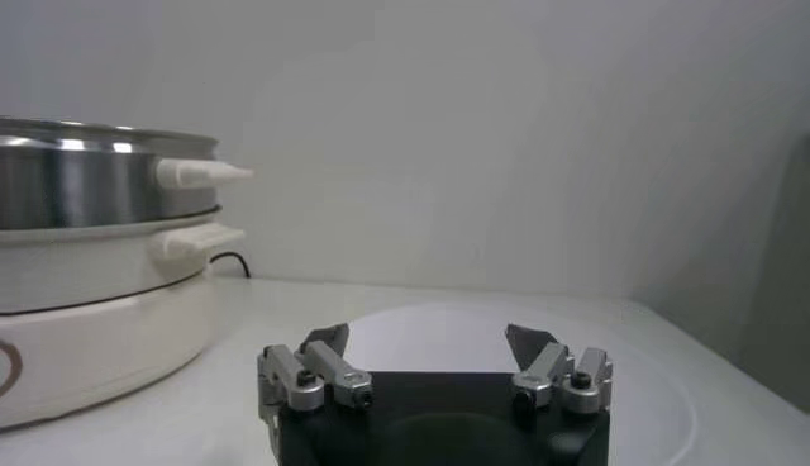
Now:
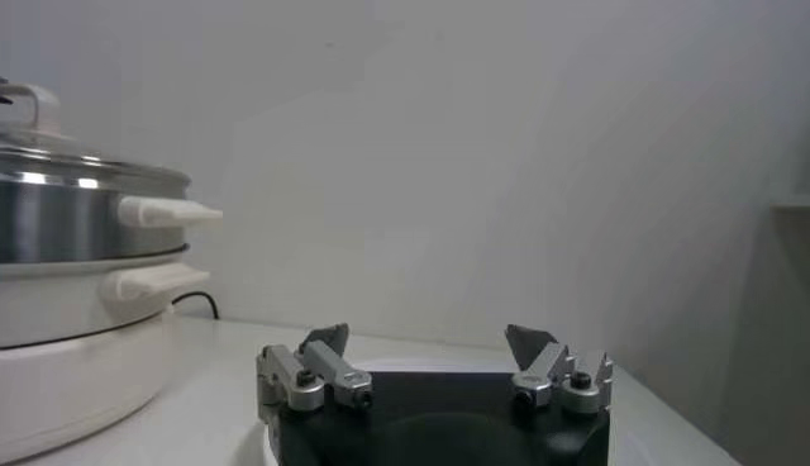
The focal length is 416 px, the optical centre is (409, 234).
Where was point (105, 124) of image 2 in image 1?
[119, 91]
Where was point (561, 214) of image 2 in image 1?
[582, 157]
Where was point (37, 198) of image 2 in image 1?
[78, 164]
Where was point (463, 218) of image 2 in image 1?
[483, 166]
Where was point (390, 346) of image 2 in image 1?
[417, 296]
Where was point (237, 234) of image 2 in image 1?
[259, 195]
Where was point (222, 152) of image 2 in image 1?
[237, 113]
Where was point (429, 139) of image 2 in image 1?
[446, 87]
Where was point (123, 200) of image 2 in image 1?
[161, 163]
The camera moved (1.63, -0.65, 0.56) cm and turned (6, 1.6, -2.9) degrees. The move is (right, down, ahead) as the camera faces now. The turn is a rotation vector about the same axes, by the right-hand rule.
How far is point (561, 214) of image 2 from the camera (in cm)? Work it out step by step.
Same point in image 1: (582, 157)
Lens distortion: small
With the camera's turn undone = (582, 157) rotated by (-6, -1.6, 2.9) degrees = (569, 210)
Shift in x = 569 - 561 = 8 px, too small to triangulate
Estimated depth ≈ 66.4 cm
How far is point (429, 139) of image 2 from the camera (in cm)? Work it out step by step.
Same point in image 1: (446, 87)
Lens distortion: small
With the camera's turn undone = (446, 87) rotated by (-6, -1.6, 2.9) degrees = (439, 136)
Shift in x = 439 - 429 = 10 px
Pixels from centre = 439 - 409 = 30 px
Depth = (focal length × move right - pixels from centre × move ahead) / shift = (416 × 1.63 - 30 × 0.56) / 10 = (678.08 - 16.8) / 10 = 661.28 / 10 = 66.1 cm
